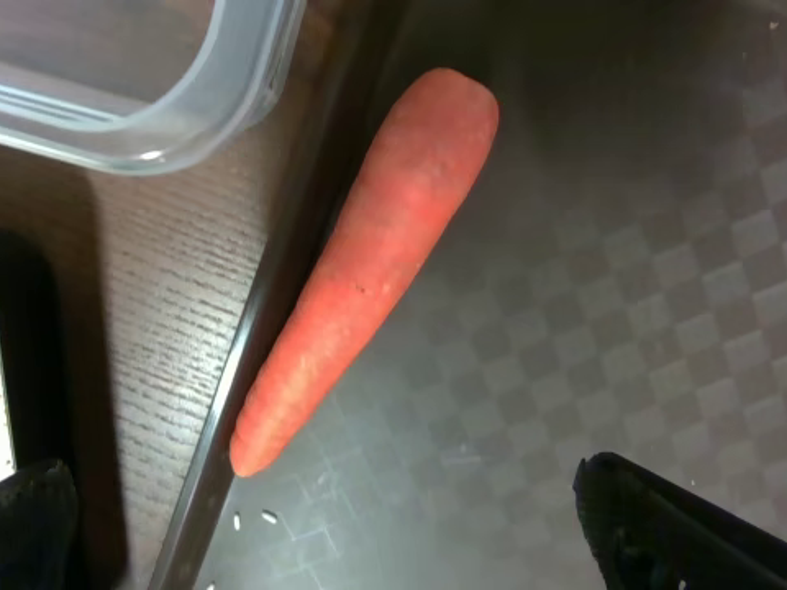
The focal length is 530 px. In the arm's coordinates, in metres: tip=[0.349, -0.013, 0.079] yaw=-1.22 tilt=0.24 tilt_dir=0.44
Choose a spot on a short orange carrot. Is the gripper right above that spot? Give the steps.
Short orange carrot: pixel (427, 156)
Spot straight below the gripper: (328, 364)
Gap right in the image ≈ 0.024 m
Gap up in the image ≈ 0.059 m
Image right, in the arm's axes = (cos(yaw), sin(yaw)) = (cos(-1.22), sin(-1.22)) = (0.344, -0.939)
Image up, in the arm's axes = (-sin(yaw), cos(yaw)) = (0.939, 0.344)
Move = gap right · image right + gap up · image up = 0.024 · (0.344, -0.939) + 0.059 · (0.939, 0.344) = (0.064, -0.002) m
Goal = tip + move = (0.349, -0.013) + (0.064, -0.002) = (0.413, -0.015) m
Length of the move = √(0.064² + (-0.002)²) = 0.064 m
Lined up (within 0.02 m)? 0.064 ≥ 0.02, so no
